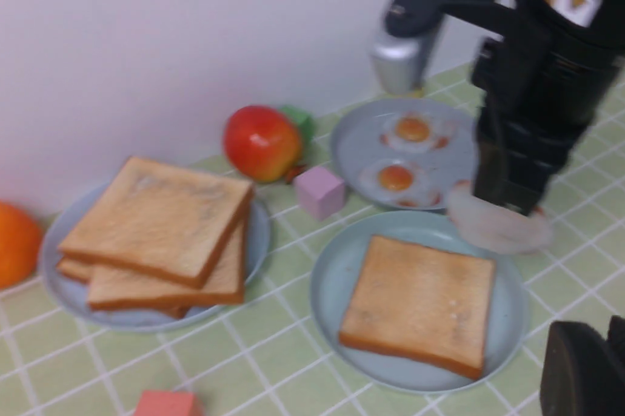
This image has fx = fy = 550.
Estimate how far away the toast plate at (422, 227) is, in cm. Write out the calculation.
Physical size: about 18.6 cm
Edges: (326, 246), (508, 361)
Size in the image = sqrt((508 - 326)^2 + (361 - 246)^2) = 215 px
Distance = focal length * physical size / size in the image = 550 * 18.6 / 215 = 47.6 cm
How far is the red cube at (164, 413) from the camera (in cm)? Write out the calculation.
Physical size: about 4.3 cm
Edges: (134, 413), (202, 413)
Size in the image = 202 - 134 = 68 px
Distance = focal length * physical size / size in the image = 550 * 4.3 / 68 = 34.8 cm
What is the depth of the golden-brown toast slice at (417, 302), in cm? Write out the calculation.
Physical size: about 10.9 cm
Edges: (355, 287), (486, 320)
Size in the image = sqrt((486 - 355)^2 + (320 - 287)^2) = 135 px
Distance = focal length * physical size / size in the image = 550 * 10.9 / 135 = 44.4 cm
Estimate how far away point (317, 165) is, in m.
0.59
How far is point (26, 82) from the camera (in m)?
0.43
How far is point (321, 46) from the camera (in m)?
0.59
